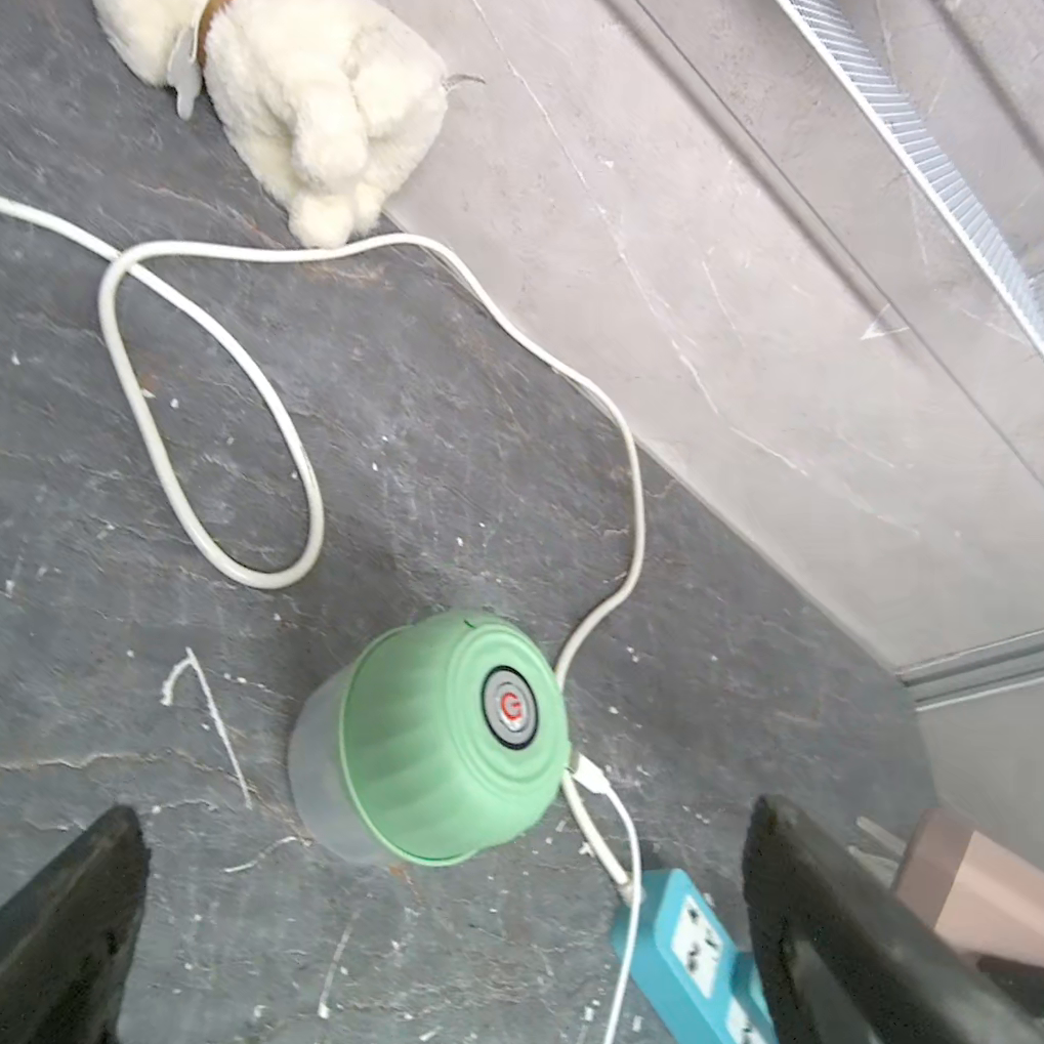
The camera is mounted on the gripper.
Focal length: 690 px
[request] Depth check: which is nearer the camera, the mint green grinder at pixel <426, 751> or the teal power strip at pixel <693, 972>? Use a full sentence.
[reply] Measured from the camera, the closer of the mint green grinder at pixel <426, 751> and the teal power strip at pixel <693, 972> is the mint green grinder.
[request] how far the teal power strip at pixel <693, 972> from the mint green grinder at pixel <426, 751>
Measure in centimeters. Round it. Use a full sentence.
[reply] The straight-line distance between the teal power strip at pixel <693, 972> and the mint green grinder at pixel <426, 751> is 25cm.
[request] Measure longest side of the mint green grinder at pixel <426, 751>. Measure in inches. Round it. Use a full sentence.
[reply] The longest visible dimension of the mint green grinder at pixel <426, 751> is 5in.
